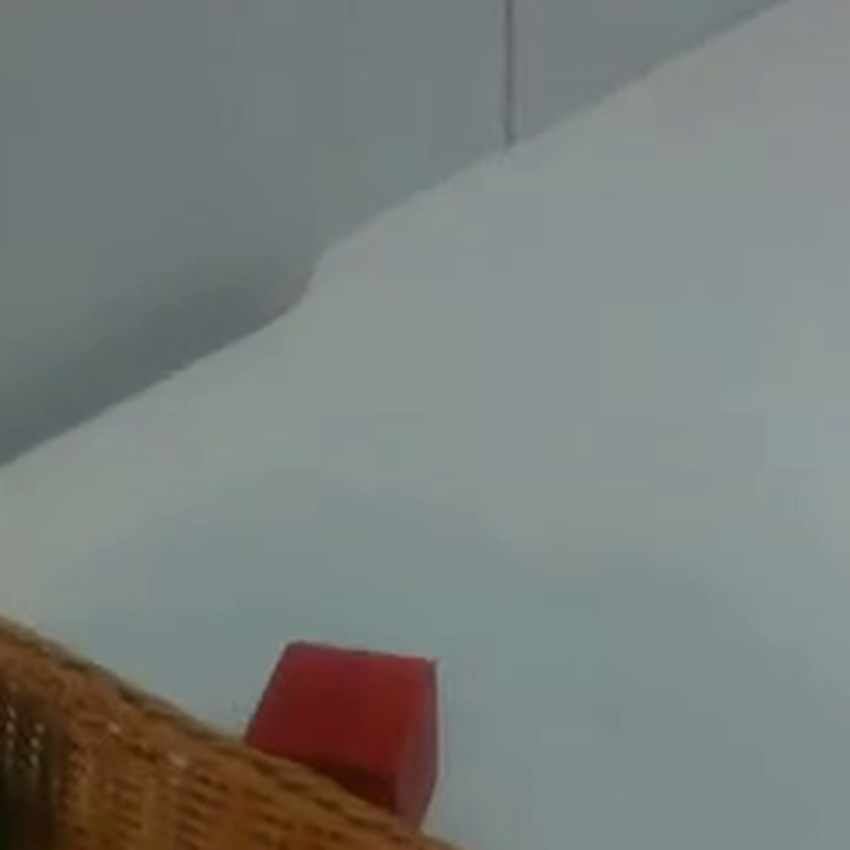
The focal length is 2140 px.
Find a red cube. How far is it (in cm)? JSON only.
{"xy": [348, 711], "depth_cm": 64.7}
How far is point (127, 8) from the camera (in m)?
0.81
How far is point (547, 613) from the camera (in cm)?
74.3
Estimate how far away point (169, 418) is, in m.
0.86
